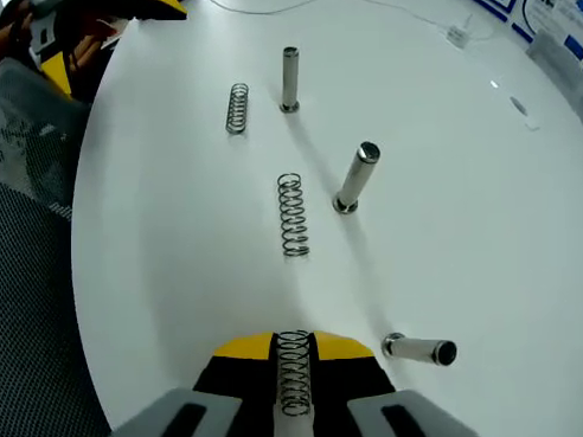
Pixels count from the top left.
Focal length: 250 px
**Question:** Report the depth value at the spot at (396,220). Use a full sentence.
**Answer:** The distance from the camera to the spot at (396,220) is 16.2 centimeters.

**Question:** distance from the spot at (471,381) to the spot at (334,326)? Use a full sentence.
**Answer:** From the spot at (471,381) to the spot at (334,326) it is 11.8 centimeters.

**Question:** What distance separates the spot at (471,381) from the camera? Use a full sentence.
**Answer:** Measured from the camera, the spot at (471,381) is 11.4 centimeters away.

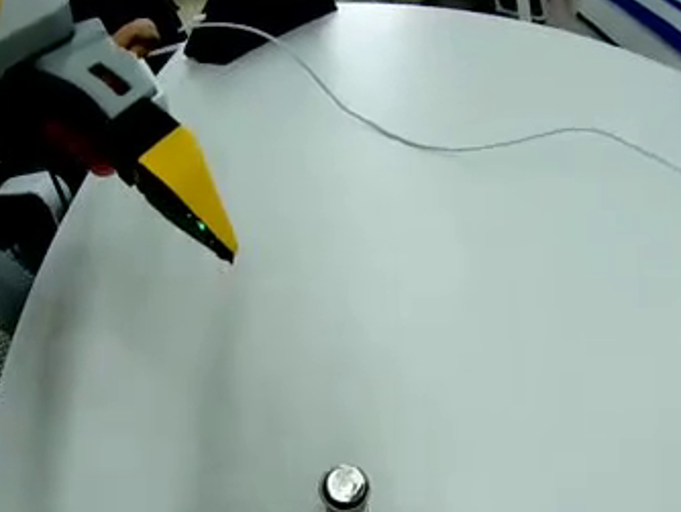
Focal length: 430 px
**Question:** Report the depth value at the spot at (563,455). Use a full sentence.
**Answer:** The distance from the camera to the spot at (563,455) is 16.5 centimeters.

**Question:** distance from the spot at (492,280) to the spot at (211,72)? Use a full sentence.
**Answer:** From the spot at (492,280) to the spot at (211,72) it is 36.4 centimeters.

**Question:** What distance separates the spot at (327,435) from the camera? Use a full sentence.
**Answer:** Measured from the camera, the spot at (327,435) is 17.7 centimeters away.

